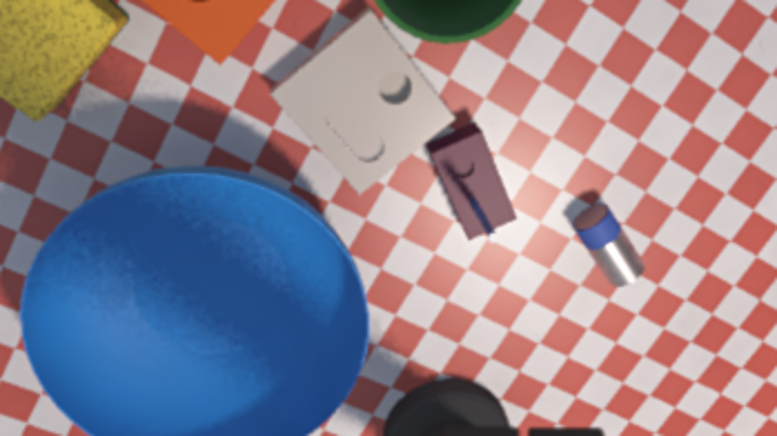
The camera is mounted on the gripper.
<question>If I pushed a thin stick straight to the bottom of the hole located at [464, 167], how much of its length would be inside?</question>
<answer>0.3cm</answer>
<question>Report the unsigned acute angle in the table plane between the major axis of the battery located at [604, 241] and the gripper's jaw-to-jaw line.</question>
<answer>55 degrees</answer>
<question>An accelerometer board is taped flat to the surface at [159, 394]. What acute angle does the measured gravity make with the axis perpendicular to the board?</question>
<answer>39 degrees</answer>
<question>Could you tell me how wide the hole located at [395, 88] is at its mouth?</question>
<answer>1.9cm</answer>
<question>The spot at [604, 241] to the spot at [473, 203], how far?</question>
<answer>9.0cm</answer>
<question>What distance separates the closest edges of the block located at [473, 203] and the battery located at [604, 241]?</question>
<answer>4.0cm</answer>
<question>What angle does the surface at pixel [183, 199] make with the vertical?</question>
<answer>60 degrees</answer>
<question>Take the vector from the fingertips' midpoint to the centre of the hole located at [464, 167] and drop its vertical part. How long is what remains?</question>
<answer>10.1cm</answer>
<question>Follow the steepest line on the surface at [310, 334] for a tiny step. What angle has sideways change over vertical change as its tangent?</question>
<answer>58 degrees</answer>
